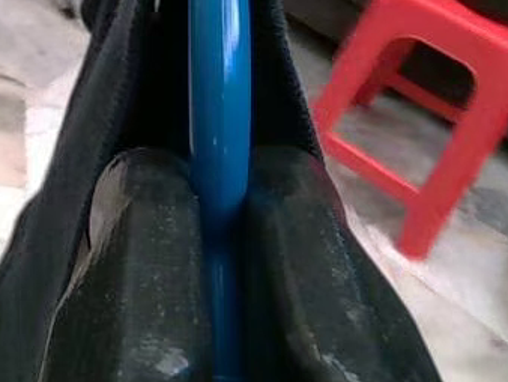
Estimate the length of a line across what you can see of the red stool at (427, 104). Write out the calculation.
Physical size ≈ 30.0 cm
Opposite edges: (342, 49), (493, 147)
Size in pixels = √((493 − 342)² + (147 − 49)²) = 180 px
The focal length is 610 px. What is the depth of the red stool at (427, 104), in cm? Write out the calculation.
Distance from the camera = focal length × physical size ÷ size in pixels = 610 × 30.0 ÷ 180 = 101.7 cm
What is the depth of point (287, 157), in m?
0.09
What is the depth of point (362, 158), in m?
1.13
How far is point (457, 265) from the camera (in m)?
1.17
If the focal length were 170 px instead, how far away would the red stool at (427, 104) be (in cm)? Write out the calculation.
Distance from the camera = focal length × physical size ÷ size in pixels = 170 × 30.0 ÷ 180 = 28.3 cm
